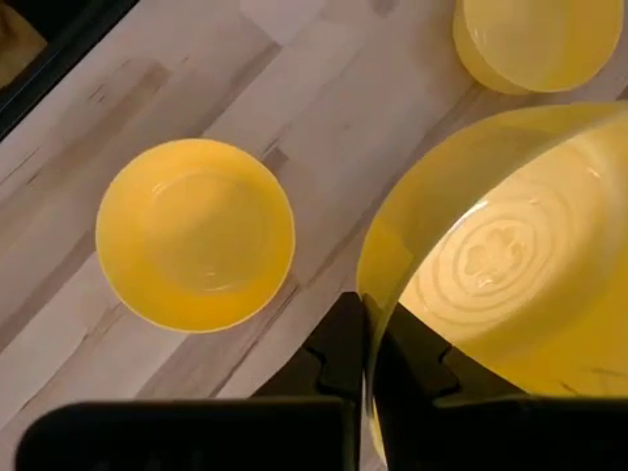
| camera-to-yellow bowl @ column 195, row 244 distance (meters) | 0.302 |
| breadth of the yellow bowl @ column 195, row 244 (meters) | 0.118 |
